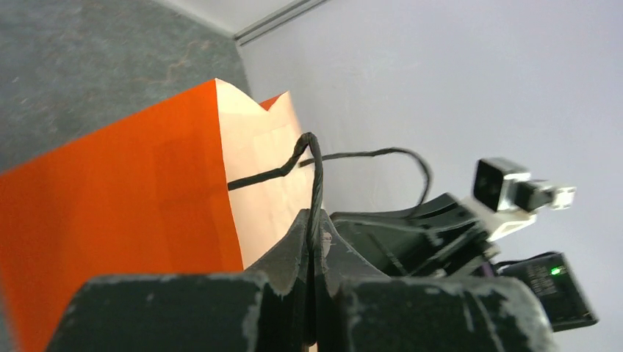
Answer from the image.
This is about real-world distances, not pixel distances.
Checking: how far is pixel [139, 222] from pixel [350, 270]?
I get 19.6 cm.
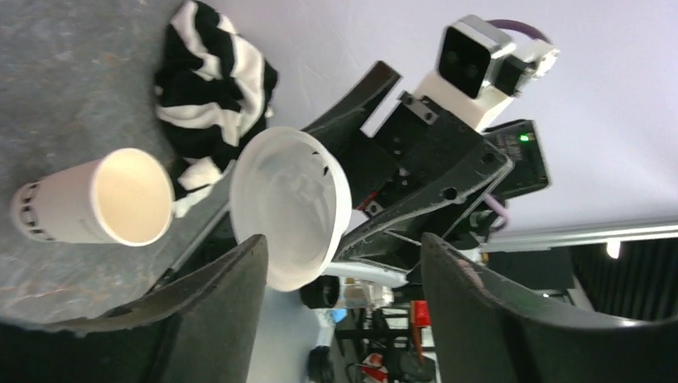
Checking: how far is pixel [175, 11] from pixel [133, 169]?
I get 36.0 cm.
